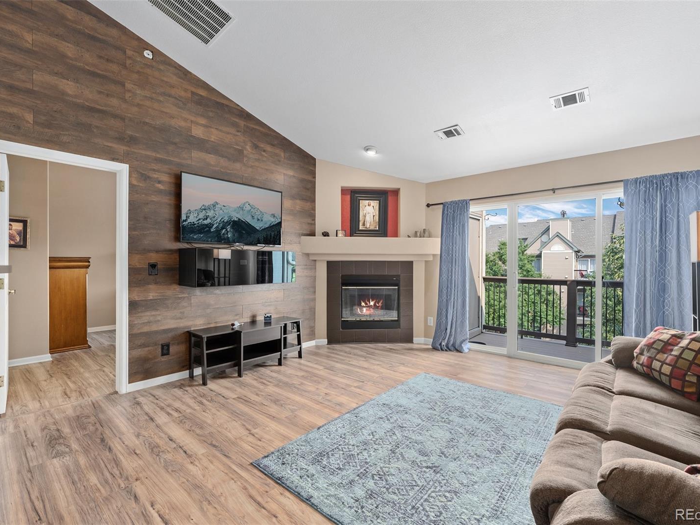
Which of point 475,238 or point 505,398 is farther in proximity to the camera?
point 475,238

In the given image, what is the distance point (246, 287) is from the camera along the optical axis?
13.9ft

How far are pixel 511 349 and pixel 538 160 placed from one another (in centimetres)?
241

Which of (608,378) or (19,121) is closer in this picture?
(608,378)

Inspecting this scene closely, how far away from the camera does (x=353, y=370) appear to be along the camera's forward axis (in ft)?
12.8

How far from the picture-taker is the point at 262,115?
4240 millimetres

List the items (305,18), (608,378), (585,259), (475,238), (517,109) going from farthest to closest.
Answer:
(475,238), (585,259), (517,109), (305,18), (608,378)

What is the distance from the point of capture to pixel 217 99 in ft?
12.9

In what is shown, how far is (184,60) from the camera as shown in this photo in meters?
3.57

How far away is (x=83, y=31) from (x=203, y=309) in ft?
8.83

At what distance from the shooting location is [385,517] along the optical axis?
1.65 metres

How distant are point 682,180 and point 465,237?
2.24m

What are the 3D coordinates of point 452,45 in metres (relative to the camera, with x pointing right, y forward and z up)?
(0.77, 2.58, 1.62)

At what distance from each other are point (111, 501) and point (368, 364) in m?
2.74

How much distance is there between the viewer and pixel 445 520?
1625 mm

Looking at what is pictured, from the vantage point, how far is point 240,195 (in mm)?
4028

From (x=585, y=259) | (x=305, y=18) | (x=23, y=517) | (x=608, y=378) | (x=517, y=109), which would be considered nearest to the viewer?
(x=23, y=517)

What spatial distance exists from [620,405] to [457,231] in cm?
327

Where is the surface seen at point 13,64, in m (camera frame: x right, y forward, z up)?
(-2.54, 2.72, 1.50)

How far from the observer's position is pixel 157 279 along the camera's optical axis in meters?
3.48

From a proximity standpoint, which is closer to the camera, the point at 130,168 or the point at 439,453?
the point at 439,453

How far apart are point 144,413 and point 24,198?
129 inches

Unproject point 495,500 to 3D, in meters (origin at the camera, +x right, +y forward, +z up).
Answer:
(0.75, 1.76, -1.22)
